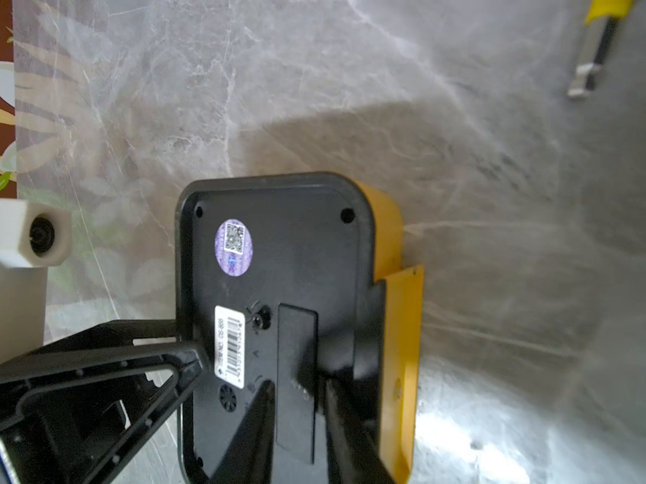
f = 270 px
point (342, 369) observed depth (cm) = 10
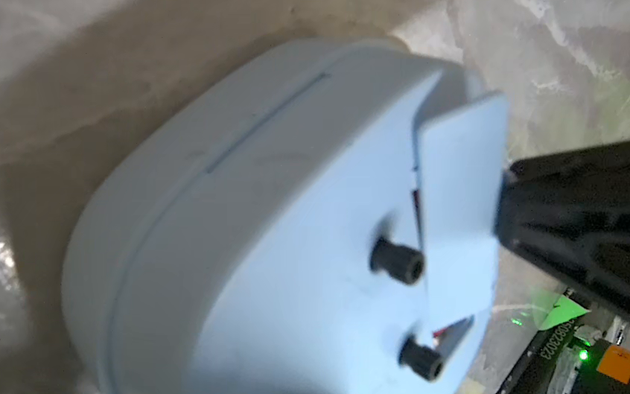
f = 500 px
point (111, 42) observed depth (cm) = 8
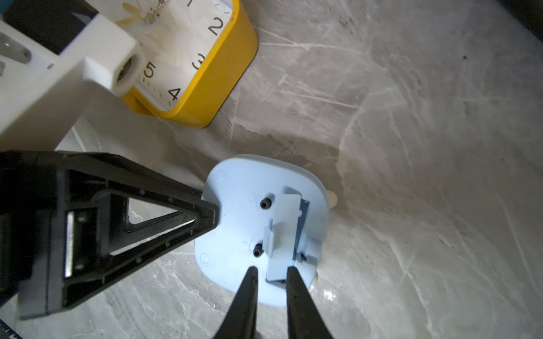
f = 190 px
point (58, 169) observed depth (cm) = 8
